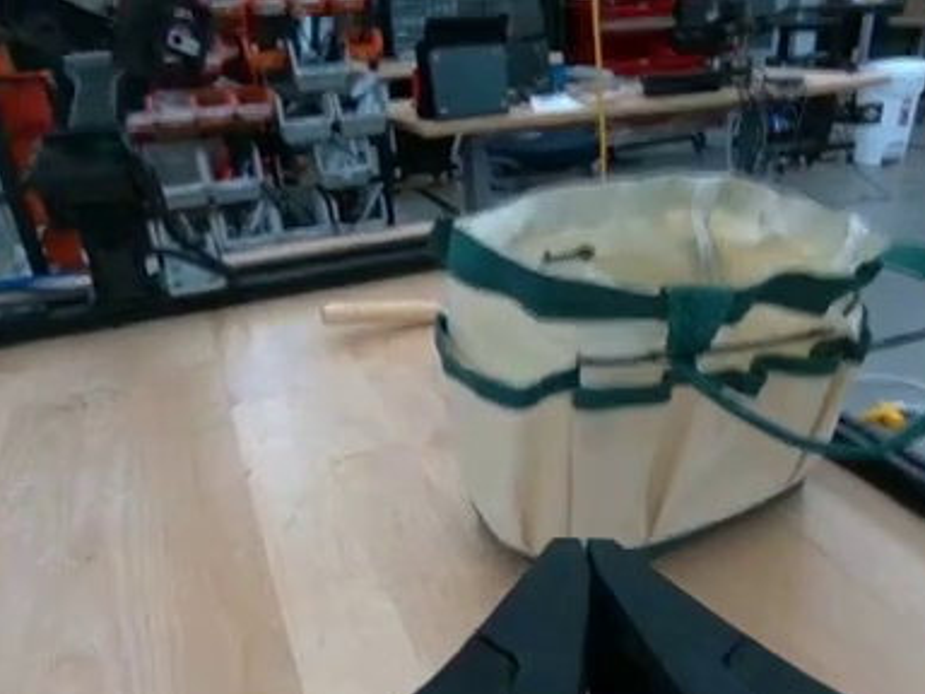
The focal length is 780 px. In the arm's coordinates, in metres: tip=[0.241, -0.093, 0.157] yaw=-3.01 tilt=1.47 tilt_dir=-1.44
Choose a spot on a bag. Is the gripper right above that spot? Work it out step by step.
Bag: pixel (680, 360)
Spot straight below the gripper: below the picture
Offset right in the picture ≈ 0.052 m
Offset up in the picture ≈ 0.172 m
Picture right, in the arm's axes = (cos(yaw), sin(yaw)) = (cos(-3.01), sin(-3.01)) = (-0.991, -0.131)
Picture up, in the arm's axes = (-sin(yaw), cos(yaw)) = (0.131, -0.991)
Move = offset right × picture right + offset up × picture up = 0.052 × (-0.991, -0.131) + 0.172 × (0.131, -0.991) = (-0.029, -0.177) m
Goal = tip + move = (0.241, -0.093) + (-0.029, -0.177) = (0.212, -0.270) m
Length of the move = √((-0.029)² + (-0.177)²) = 0.179 m
Lined up (within 0.02 m)? 0.179 ≥ 0.02, so no
